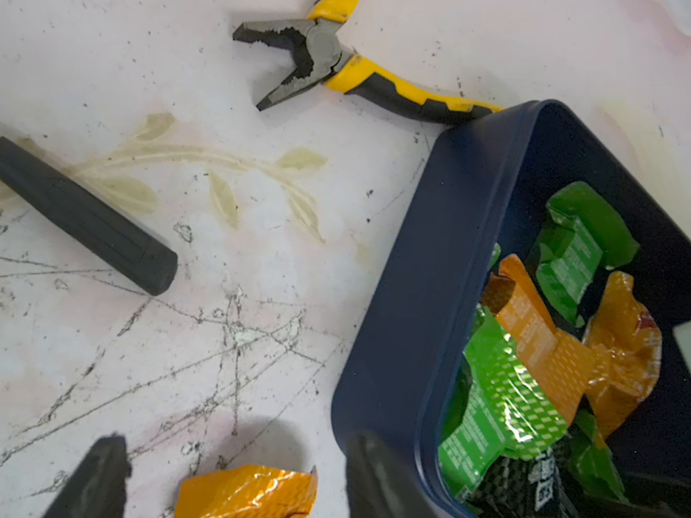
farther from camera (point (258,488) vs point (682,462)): point (682,462)
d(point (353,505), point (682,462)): 0.29 m
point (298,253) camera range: 0.24 m
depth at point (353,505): 0.10 m
